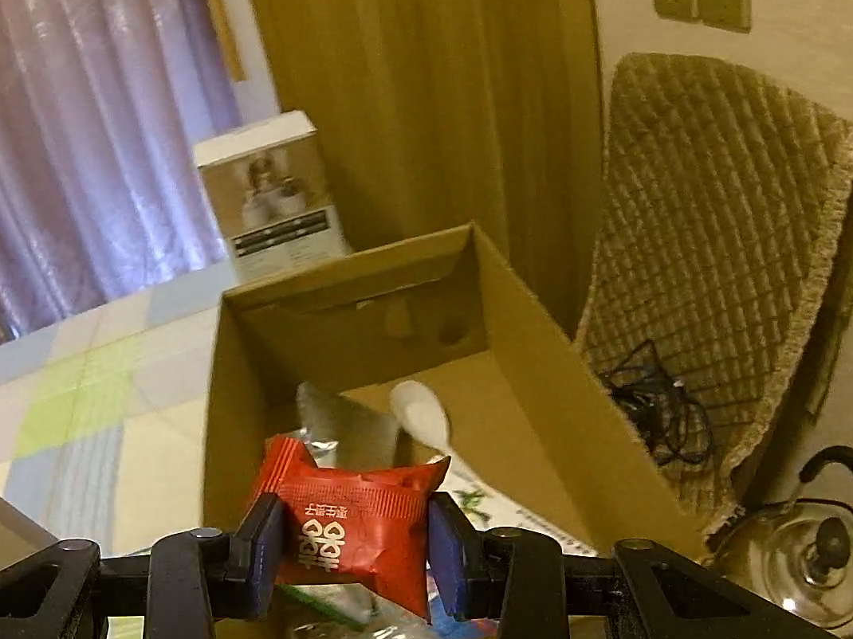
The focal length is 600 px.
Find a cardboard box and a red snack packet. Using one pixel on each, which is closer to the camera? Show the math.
Cardboard box: pixel (261, 174), depth: about 61.4 cm
Red snack packet: pixel (358, 527), depth: about 13.3 cm
Depths: 13.3 < 61.4
Closer to the camera: red snack packet
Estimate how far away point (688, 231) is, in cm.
67.3
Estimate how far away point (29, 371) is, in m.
0.708
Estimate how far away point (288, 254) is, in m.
0.674
